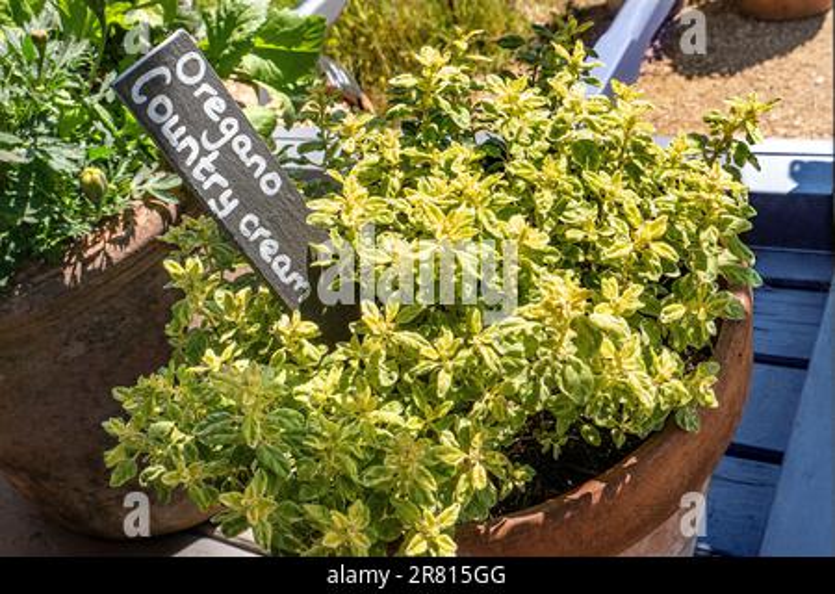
Estimate the camera's range to the terracotta pot near (x=635, y=481).
(1) 117.1 centimeters
(2) 167.2 centimeters
(3) 82.0 centimeters
(4) 57.4 centimeters

3

Length of the straight line joining the black slate plant label near (x=225, y=160) and the green leafy plant near (x=429, y=361)?
(1) 7.2 centimeters
(2) 15.0 centimeters

2

Would you say the black slate plant label near (x=225, y=160) lies more than 40 centimeters from where the camera is?
(1) Yes
(2) No

1

